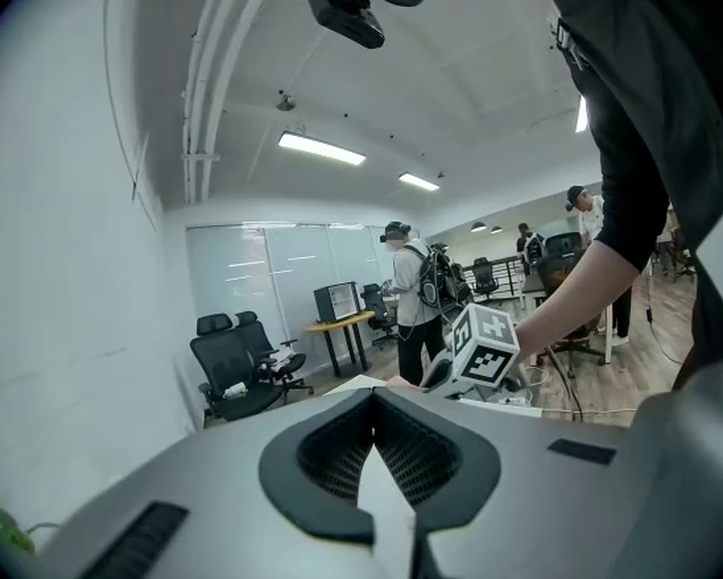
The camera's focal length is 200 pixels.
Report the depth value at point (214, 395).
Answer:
About 1393 millimeters from the camera.
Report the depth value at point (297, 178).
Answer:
About 3265 millimeters from the camera.
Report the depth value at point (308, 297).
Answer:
About 3117 millimeters from the camera.
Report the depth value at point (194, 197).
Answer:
About 2025 millimeters from the camera.
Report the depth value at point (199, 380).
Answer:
About 1847 millimeters from the camera.
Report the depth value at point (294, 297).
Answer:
About 2984 millimeters from the camera.
